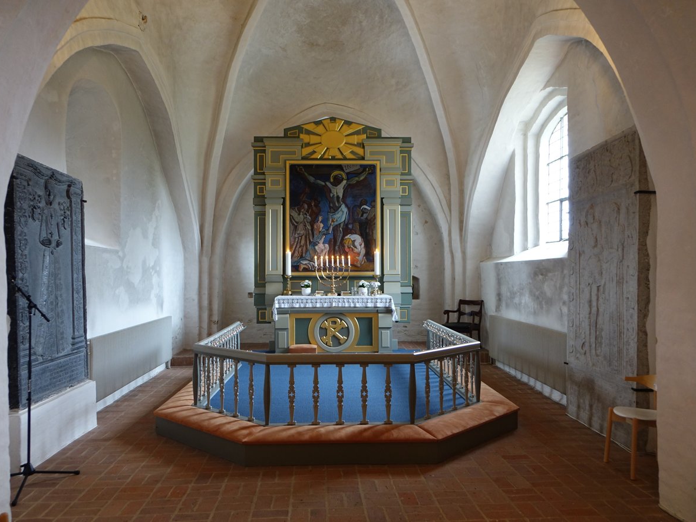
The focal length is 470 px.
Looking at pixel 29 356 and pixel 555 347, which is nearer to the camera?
pixel 29 356

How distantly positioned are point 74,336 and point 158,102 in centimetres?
461

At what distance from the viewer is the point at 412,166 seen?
37.2 ft

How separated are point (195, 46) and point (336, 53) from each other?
10.1 ft

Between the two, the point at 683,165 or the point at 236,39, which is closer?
the point at 683,165

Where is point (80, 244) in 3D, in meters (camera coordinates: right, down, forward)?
(-2.98, -0.18, 5.28)

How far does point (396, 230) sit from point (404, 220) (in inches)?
15.6

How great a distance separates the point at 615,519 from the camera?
3.22 meters

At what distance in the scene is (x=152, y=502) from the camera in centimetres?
349

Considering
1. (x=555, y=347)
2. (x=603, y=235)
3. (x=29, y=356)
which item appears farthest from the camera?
(x=555, y=347)

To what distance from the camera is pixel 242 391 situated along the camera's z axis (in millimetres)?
6384

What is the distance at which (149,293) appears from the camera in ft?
26.6

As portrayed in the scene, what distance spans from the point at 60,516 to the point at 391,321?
20.7 feet

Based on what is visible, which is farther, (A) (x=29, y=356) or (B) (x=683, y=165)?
(A) (x=29, y=356)

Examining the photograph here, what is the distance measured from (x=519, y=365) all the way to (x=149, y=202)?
270 inches

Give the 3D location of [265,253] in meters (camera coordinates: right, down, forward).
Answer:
(-1.73, -0.15, 9.95)

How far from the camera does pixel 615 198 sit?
4700 mm

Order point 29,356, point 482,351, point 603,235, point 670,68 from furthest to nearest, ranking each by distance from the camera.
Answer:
point 482,351
point 603,235
point 29,356
point 670,68

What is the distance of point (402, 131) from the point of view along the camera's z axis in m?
11.2

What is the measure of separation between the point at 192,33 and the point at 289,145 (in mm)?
2679

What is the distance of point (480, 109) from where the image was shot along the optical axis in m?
9.33

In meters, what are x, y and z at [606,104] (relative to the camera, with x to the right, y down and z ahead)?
(2.89, -1.75, 5.31)

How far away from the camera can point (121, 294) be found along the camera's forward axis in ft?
23.0
